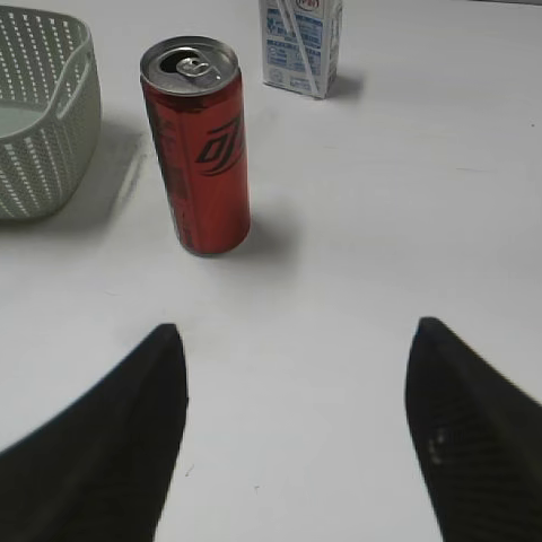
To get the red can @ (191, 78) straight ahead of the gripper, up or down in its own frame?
up
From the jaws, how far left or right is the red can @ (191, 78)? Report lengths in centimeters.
5.2 cm to the left
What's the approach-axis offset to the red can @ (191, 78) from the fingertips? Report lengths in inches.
7.9 in
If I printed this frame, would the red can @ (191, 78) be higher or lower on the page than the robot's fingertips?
higher
